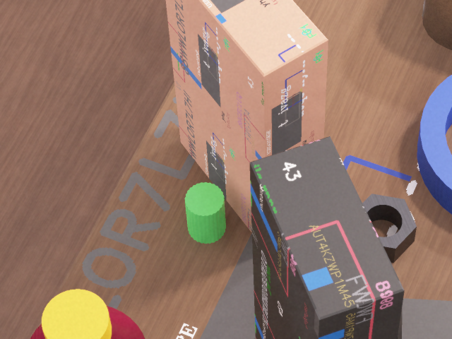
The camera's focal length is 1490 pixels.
Length of the straight line joining the box at pixel x=317, y=251 and the cap at pixel x=205, y=212, in cm? A rough figure will do.
approx 19 cm

Would the cap at pixel x=205, y=212 be more than 40 cm from the camera in this shot? (Y/N)
Y

What's the depth to the box at pixel x=317, y=251, in cm? A rough figure will do.
About 63 cm from the camera.

Please report the distance between the lens and pixel x=342, y=233. Measure in cm. A rough figure will do.
Roughly 64 cm.

Distance of pixel x=122, y=77 from the lens, in cm? A rough figure will do.
It's 179 cm away.

100 cm — is pixel x=256, y=236 closer than that to the camera? (Y/N)
Y

Range to pixel x=168, y=73, in cm? A rough figure will do.
Approximately 179 cm.

